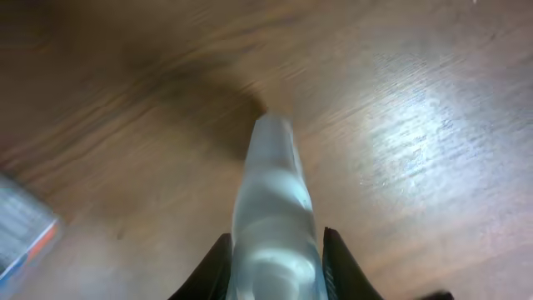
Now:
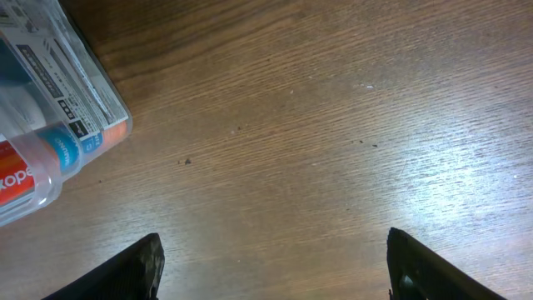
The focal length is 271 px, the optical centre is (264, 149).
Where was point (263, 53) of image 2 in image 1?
[153, 133]
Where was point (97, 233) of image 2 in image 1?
out of view
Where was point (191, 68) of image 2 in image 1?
[91, 160]
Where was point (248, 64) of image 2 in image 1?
[143, 145]
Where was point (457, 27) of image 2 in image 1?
[320, 74]
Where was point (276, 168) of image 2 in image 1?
[203, 223]
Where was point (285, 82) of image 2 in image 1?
[182, 153]
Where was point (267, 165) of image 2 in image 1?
[193, 222]
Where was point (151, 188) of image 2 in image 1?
[97, 264]
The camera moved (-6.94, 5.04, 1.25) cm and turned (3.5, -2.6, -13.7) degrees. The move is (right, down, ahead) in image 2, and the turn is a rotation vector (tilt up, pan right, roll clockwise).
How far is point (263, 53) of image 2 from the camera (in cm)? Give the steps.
Same point in image 1: (153, 133)
Lens distortion: small
Corrected for the turn = (153, 133) rotated by (-3.5, 2.6, 13.7) degrees = (172, 126)
Parallax in x = 172 − 263 = -91 px
Pixels from centre = 172 − 264 = -92 px
Depth = (focal length × move right − pixels from centre × move ahead) / parallax = (271 × (-6.94) − (-92) × 1.25) / (-91) = (-1880.74 − (-115)) / (-91) = -1765.74 / (-91) = 19.4 cm
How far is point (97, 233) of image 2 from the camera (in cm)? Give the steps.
Same point in image 1: out of view, so can't triangulate
Depth ≈ 27.0 cm
